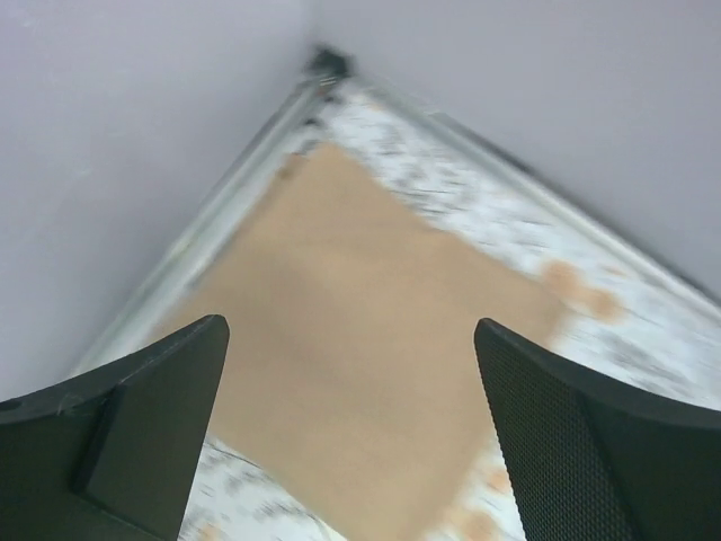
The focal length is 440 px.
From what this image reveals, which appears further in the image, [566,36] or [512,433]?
[566,36]

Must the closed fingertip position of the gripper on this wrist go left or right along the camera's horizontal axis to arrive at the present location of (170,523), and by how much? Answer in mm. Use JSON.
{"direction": "left", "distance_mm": 43}

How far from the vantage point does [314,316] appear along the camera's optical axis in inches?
14.15

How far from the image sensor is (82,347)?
0.363 metres

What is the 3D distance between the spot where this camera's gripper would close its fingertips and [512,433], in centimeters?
6.0

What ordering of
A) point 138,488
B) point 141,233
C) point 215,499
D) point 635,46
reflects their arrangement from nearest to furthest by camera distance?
point 138,488 → point 635,46 → point 215,499 → point 141,233

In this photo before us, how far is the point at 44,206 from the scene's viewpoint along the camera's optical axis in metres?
0.269

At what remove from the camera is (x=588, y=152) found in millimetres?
328

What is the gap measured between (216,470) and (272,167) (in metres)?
0.251

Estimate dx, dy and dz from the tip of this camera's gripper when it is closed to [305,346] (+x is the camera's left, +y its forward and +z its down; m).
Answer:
(0.035, 0.205, 0.040)

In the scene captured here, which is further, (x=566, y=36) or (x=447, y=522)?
(x=447, y=522)

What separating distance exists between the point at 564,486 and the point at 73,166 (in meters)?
0.302

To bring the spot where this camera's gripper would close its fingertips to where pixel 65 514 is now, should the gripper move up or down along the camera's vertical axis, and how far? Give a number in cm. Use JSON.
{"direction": "down", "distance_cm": 2.0}

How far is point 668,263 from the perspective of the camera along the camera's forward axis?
0.375 m

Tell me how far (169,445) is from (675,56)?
29.9 cm

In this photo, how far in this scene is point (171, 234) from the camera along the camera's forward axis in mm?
385

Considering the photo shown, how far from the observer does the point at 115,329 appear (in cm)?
36.2

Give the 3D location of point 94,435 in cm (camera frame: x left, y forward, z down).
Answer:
(4.4, 7.5, 2.8)

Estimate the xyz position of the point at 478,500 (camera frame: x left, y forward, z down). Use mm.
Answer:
(-97, 336, 173)

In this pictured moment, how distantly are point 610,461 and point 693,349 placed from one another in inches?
15.25

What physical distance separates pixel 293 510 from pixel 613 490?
306 mm

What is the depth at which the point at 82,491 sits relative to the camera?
7.2 cm

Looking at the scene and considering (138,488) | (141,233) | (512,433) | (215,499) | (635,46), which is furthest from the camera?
(141,233)

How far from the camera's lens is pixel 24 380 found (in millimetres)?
340

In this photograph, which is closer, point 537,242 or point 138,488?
point 138,488

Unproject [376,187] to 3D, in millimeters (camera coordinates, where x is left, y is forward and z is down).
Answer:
(-22, 386, -76)

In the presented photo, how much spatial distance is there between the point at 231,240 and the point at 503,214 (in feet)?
0.772
